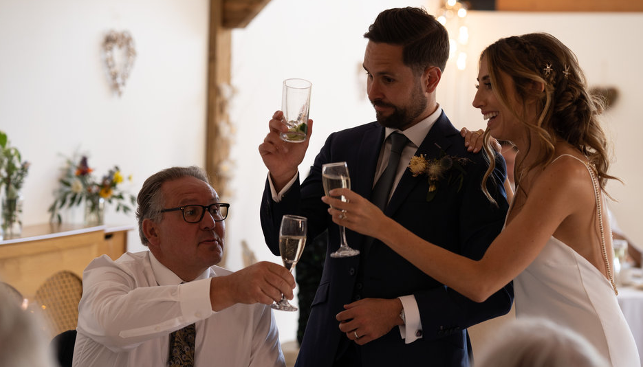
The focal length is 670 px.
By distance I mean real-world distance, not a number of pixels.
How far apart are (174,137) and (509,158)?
266 centimetres

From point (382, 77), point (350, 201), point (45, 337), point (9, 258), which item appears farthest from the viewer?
point (9, 258)

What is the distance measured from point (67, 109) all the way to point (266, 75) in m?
2.29

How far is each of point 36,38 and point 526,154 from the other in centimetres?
312

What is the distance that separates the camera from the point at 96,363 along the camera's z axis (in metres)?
1.86

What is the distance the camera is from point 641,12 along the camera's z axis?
8242 mm

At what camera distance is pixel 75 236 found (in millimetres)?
3781

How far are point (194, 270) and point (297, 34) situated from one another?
15.6ft

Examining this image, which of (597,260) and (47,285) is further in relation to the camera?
(47,285)

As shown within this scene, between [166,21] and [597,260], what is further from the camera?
[166,21]

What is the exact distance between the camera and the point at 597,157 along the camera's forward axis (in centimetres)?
180

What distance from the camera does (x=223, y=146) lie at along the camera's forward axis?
222 inches

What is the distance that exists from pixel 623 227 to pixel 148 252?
24.2ft

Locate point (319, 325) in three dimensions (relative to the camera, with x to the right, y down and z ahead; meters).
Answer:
(-0.01, 0.42, 1.98)

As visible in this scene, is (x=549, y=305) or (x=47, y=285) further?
(x=47, y=285)

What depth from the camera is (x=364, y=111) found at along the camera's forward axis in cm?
802

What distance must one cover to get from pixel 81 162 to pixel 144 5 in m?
1.39

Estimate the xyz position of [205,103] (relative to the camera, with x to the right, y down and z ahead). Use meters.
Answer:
(-0.98, -0.68, 5.65)

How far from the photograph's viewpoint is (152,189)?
210cm

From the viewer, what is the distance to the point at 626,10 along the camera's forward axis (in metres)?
8.31

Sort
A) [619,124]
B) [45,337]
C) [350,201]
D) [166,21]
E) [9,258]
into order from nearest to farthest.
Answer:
1. [45,337]
2. [350,201]
3. [9,258]
4. [166,21]
5. [619,124]

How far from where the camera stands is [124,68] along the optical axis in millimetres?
4616

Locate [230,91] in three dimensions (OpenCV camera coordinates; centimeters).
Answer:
(-77, -78, 563)
